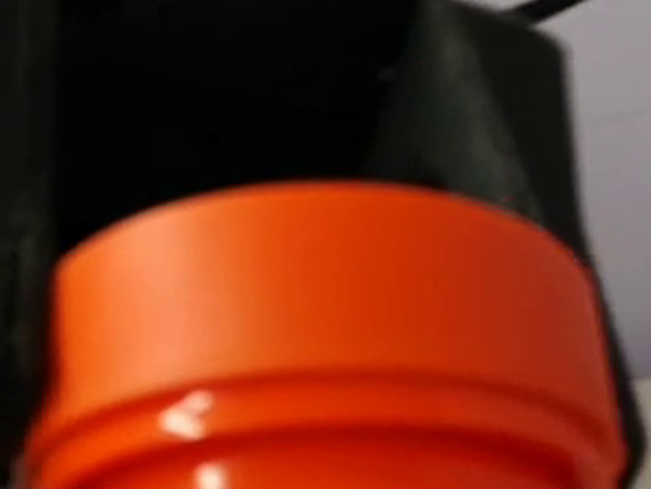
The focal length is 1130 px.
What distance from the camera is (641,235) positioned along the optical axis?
2.598 feet

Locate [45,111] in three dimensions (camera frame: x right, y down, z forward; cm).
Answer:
(-2.6, -1.3, 10.4)

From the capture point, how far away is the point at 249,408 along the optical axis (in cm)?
7.1

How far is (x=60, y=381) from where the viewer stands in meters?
0.08

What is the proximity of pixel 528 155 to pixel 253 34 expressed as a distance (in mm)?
43

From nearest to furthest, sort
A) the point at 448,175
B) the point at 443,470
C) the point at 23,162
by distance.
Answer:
1. the point at 443,470
2. the point at 23,162
3. the point at 448,175

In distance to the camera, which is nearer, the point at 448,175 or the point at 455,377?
the point at 455,377

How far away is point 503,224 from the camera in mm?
82

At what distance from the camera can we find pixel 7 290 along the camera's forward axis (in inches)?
3.39

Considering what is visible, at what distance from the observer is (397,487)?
0.226ft

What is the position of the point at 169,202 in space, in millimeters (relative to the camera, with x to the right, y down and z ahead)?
(-21, -6, 155)

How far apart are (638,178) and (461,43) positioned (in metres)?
0.67

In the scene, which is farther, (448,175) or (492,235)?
(448,175)

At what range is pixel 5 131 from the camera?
99 millimetres

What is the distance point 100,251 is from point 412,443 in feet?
0.10

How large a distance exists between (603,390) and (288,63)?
0.269 ft

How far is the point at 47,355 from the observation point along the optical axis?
0.08 meters

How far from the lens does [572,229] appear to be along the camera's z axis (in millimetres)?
122

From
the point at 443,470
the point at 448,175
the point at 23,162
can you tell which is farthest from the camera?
the point at 448,175

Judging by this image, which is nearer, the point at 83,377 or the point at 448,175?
the point at 83,377

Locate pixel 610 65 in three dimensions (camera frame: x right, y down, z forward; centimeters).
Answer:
(19.2, -12.3, 75.4)

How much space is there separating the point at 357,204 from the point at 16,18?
52 millimetres
